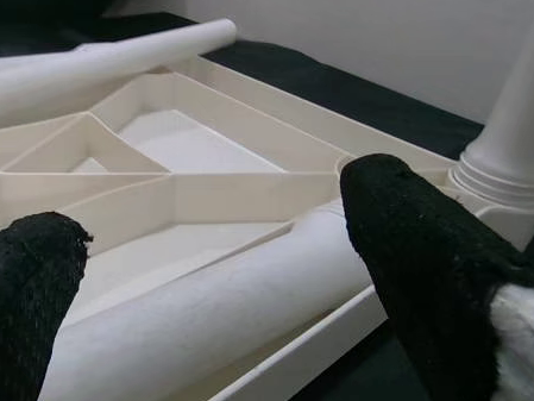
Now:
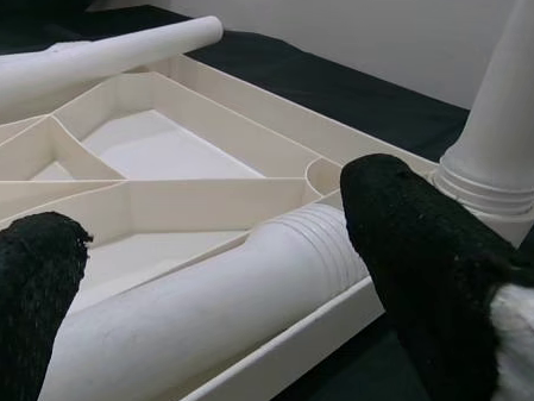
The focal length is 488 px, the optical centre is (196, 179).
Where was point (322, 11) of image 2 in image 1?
[337, 21]
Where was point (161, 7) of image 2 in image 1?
[176, 14]
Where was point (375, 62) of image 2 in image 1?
[388, 72]
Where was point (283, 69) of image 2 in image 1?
[299, 76]
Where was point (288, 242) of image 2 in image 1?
[324, 236]
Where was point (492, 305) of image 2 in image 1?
on the gripper
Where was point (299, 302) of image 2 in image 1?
[335, 293]
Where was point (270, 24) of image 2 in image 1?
[284, 32]
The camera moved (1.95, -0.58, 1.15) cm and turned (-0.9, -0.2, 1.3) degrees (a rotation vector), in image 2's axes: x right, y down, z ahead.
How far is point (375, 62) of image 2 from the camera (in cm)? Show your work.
Match in image 1: (388, 72)
Lens distortion: small
With the camera's turn undone = (388, 72) rotated by (0.9, 0.2, -1.3) degrees = (388, 59)
Shift in x = 388 - 375 = 13 px
Pixels from centre = 388 - 196 = 192 px
Depth = (focal length * move right - pixels from centre * move ahead) / shift = (488 * 1.95 - 192 * 1.15) / 13 = (951.6 - 220.8) / 13 = 730.8 / 13 = 56.2 cm
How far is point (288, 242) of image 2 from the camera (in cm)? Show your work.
Match in image 1: (324, 236)
Lens distortion: small
With the camera's turn undone = (324, 236) rotated by (0.9, 0.2, -1.3) degrees = (327, 225)
Shift in x = 327 - 288 = 39 px
Pixels from centre = 327 - 196 = 131 px
Depth = (focal length * move right - pixels from centre * move ahead) / shift = (488 * 1.95 - 131 * 1.15) / 39 = (951.6 - 150.65) / 39 = 800.95 / 39 = 20.5 cm
